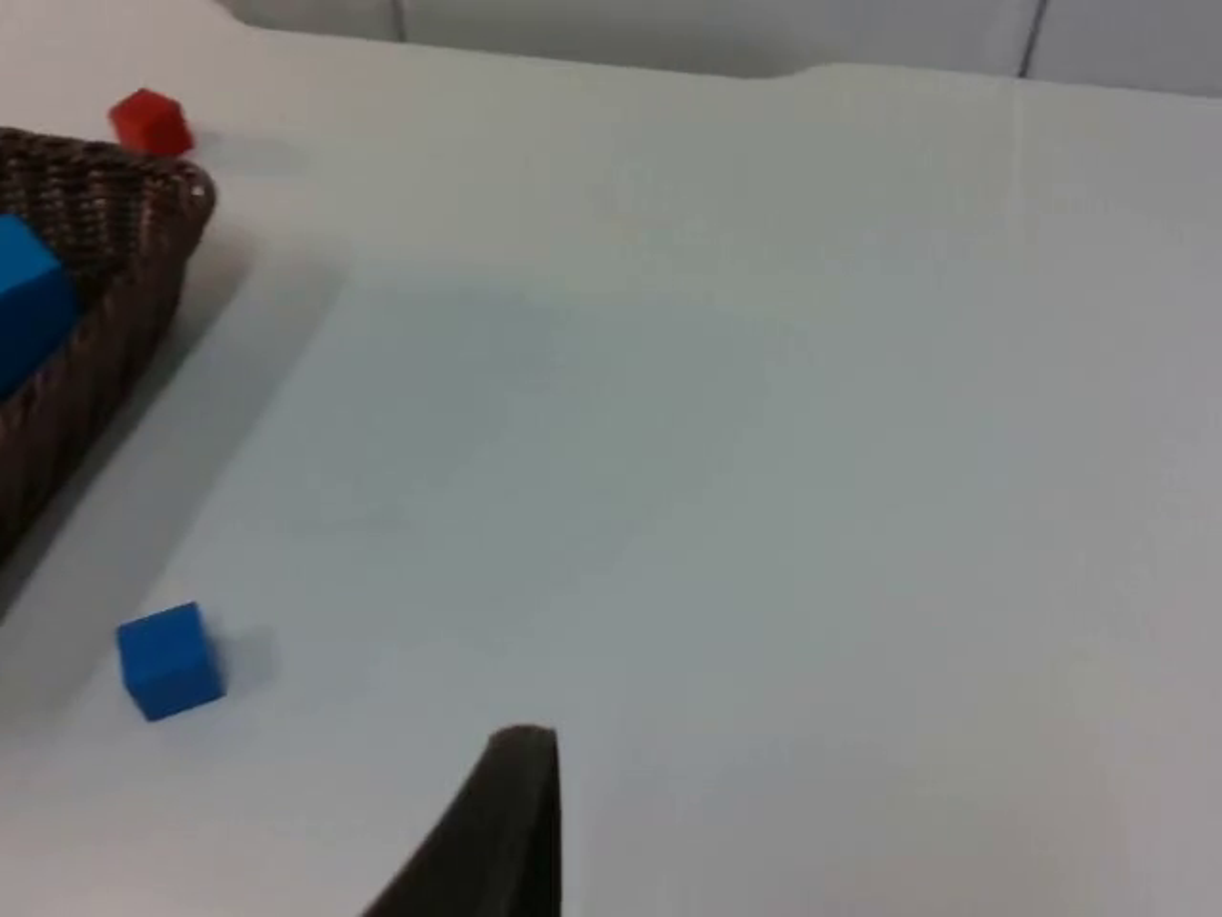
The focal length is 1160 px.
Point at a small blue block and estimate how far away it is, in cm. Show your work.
Position in the image: (167, 658)
Endpoints: (152, 616), (183, 709)
Size in pixels = sqrt((183 - 152)**2 + (709 - 616)**2) = 98 px
Actual size ~ 3.6 cm
Depth = focal length * actual size / size in pixels = 1160 * 3.6 / 98 = 42.6 cm
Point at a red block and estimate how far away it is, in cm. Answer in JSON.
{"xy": [149, 125], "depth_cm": 64.3}
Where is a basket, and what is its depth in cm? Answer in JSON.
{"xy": [121, 214], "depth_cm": 56.5}
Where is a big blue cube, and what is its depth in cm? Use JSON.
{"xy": [35, 285], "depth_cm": 50.2}
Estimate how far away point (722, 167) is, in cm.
65.5
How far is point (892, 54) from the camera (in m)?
0.71
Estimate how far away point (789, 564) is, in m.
0.48
